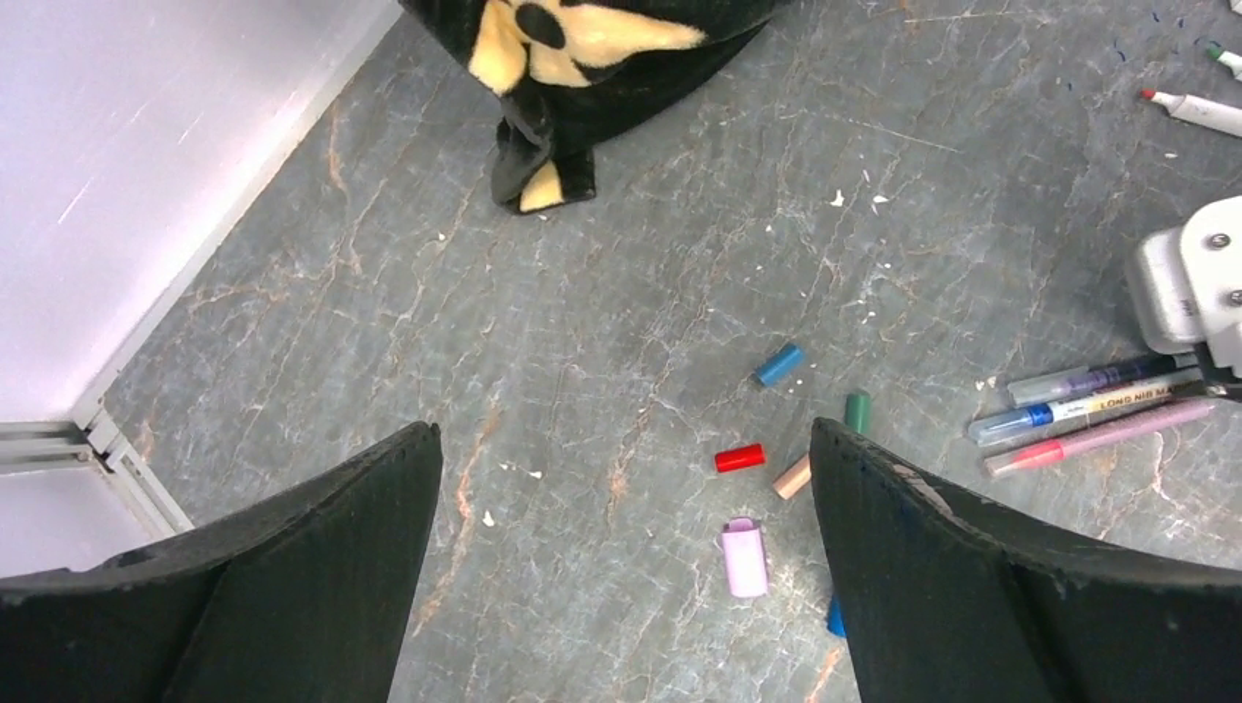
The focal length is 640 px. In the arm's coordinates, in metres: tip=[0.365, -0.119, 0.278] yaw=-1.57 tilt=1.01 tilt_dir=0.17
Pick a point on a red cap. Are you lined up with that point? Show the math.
Red cap: at (743, 457)
Where the gripper would land if it went straight down: (735, 425)
Offset right in the image ≈ 0.004 m
Offset up in the image ≈ -0.020 m
Image right, in the arm's axes = (cos(yaw), sin(yaw)) = (cos(-1.57), sin(-1.57)) = (0.001, -1.000)
Image up, in the arm's axes = (-sin(yaw), cos(yaw)) = (1.000, 0.001)
Move = offset right × image right + offset up × image up = 0.004 × (0.001, -1.000) + (-0.020) × (1.000, 0.001) = (-0.020, -0.004) m
Target = tip + move = (0.365, -0.119) + (-0.020, -0.004) = (0.345, -0.123) m
Distance to move = √((-0.020)² + (-0.004)²) = 0.02040 m
Lined up (within 0.02 m)? 0.02040 ≥ 0.02, so no
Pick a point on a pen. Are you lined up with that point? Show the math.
Pen: at (1006, 425)
Where the gripper would land if it went straight down: (735, 425)
Offset right in the image ≈ 0.154 m
Offset up in the image ≈ -0.001 m
Image right, in the arm's axes = (cos(yaw), sin(yaw)) = (cos(-1.57), sin(-1.57)) = (0.001, -1.000)
Image up, in the arm's axes = (-sin(yaw), cos(yaw)) = (1.000, 0.001)
Move = offset right × image right + offset up × image up = 0.154 × (0.001, -1.000) + (-0.001) × (1.000, 0.001) = (-0.001, -0.154) m
Target = tip + move = (0.365, -0.119) + (-0.001, -0.154) = (0.364, -0.273) m
Distance to move = √((-0.001)² + (-0.154)²) = 0.154 m
Lined up (within 0.02 m)? 0.154 ≥ 0.02, so no
